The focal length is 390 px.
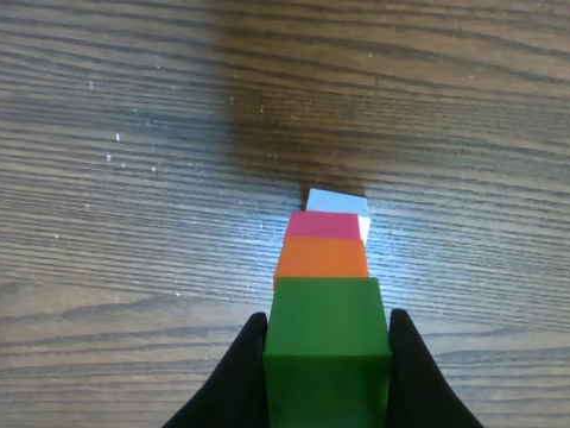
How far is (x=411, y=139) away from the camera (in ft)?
0.54

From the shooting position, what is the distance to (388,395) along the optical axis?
82mm

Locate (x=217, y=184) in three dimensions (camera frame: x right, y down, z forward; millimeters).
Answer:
(-30, -13, 180)

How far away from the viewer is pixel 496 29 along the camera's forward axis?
0.15 metres

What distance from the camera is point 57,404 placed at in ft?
0.78

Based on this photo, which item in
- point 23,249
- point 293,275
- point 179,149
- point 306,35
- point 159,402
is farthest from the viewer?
point 159,402

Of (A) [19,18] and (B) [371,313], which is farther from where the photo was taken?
(A) [19,18]

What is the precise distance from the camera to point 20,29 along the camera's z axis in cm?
16.8

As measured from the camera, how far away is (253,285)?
0.20 m

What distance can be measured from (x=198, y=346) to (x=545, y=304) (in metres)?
0.18

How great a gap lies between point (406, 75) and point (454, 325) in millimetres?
125

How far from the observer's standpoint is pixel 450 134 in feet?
0.53

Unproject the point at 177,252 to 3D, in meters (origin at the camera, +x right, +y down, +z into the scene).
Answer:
(-0.052, 0.019, 0.195)

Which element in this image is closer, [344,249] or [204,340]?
[344,249]

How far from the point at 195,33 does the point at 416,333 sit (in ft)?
0.46

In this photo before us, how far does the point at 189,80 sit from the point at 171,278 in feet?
0.32

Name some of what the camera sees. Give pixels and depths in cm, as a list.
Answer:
- green cube (325, 339): 8.2 cm
- wood table (81, 178): 18.7 cm

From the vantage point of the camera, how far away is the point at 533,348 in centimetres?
19.1
